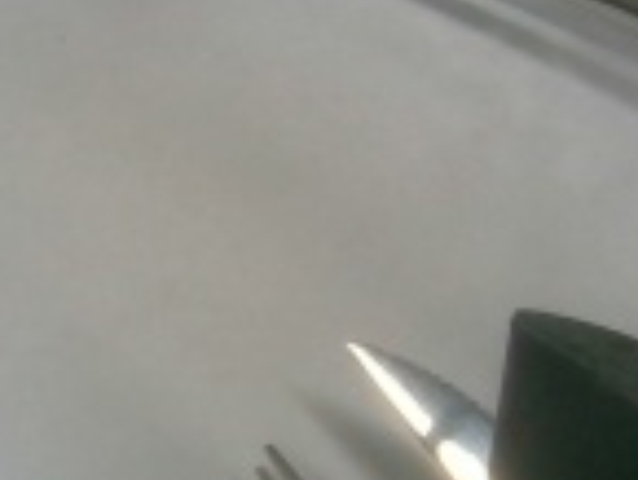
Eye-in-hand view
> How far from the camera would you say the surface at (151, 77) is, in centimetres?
Looks like 25.0 centimetres.
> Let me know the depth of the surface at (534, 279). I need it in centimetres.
I'd estimate 21.4 centimetres.
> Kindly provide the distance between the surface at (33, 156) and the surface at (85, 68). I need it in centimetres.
Close to 3.3 centimetres.
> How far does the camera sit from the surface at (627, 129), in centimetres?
24.2 centimetres from the camera.
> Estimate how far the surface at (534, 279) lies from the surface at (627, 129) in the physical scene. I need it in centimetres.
~5.0 centimetres
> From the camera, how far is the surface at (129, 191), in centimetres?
It's 22.5 centimetres away.
